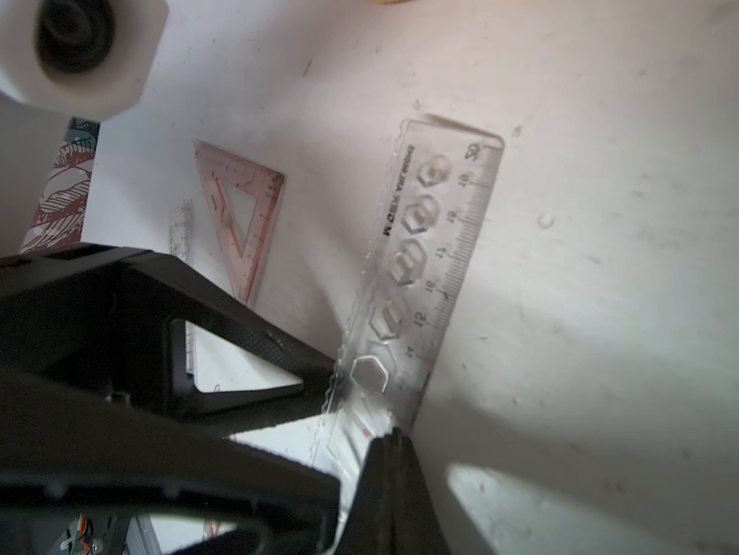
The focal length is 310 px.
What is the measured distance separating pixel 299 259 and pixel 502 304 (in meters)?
0.084

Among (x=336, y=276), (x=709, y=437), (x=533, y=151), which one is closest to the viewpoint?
(x=709, y=437)

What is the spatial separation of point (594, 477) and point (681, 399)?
24mm

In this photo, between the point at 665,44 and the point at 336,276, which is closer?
the point at 665,44

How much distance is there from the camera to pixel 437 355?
0.092 meters

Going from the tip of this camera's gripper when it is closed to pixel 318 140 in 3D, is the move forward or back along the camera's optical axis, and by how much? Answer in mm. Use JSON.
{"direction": "forward", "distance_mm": 34}

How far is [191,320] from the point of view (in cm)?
9.9

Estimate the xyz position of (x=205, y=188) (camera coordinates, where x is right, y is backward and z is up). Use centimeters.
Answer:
(-10.0, -19.7, 5.1)

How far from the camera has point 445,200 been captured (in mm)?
92

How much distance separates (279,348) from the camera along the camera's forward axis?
4.06 inches

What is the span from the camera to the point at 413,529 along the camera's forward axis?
0.060 metres

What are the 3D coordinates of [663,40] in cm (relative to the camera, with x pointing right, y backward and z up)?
(6.2, -6.1, 4.6)

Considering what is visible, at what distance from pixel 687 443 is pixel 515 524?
0.137 ft

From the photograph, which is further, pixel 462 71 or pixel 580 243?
pixel 462 71

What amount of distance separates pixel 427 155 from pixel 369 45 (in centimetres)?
5.0

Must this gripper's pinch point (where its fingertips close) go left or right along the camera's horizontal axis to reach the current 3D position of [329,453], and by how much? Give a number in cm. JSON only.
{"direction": "left", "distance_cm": 2.1}

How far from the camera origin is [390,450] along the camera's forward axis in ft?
0.275

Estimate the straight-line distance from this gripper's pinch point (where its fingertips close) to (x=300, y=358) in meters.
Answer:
0.039

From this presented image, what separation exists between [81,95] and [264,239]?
0.297 ft

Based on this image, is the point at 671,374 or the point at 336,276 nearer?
the point at 671,374

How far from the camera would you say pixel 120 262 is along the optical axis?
0.305 feet

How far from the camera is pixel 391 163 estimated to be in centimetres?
10.4

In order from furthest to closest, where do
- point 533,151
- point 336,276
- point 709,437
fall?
point 336,276 → point 533,151 → point 709,437

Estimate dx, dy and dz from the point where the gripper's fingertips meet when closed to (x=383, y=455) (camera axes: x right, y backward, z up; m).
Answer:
(-0.002, 0.014, 0.006)

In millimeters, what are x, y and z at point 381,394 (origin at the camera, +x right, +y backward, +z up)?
(4, -104, -36)

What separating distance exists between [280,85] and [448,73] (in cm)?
9.3

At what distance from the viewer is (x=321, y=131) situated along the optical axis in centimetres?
12.8
